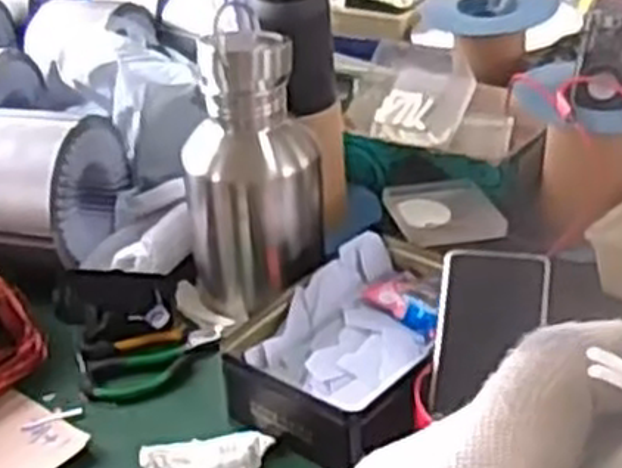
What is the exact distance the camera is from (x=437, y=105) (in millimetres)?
1085

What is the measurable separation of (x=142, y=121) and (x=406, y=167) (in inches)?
11.07

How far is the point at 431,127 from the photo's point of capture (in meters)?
1.070

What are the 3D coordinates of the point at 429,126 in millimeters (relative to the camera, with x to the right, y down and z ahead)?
(123, -111, 1070)

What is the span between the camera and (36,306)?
35.77 inches

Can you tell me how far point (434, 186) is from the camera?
3.350 ft

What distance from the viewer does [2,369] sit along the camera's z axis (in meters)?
0.875

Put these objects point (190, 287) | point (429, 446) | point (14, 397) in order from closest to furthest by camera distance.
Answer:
point (429, 446), point (14, 397), point (190, 287)

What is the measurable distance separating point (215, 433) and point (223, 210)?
0.204m

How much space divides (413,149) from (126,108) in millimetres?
296

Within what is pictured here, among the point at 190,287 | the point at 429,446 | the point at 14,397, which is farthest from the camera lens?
the point at 190,287

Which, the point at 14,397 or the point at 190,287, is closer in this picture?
the point at 14,397

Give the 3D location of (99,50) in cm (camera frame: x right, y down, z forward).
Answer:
(-21.7, -18.6, 105.3)

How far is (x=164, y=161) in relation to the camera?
1026mm

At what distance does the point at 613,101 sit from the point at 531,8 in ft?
0.824

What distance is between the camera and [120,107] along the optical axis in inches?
40.00

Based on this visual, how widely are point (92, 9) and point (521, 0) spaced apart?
52.8cm

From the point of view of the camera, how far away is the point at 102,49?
1053 mm

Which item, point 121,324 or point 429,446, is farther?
point 121,324

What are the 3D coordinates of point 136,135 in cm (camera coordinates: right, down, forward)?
(-17.7, -9.9, 103.4)

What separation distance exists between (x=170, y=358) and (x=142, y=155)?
0.813ft

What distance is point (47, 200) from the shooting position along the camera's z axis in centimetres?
92.2

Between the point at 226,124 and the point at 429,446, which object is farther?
the point at 226,124
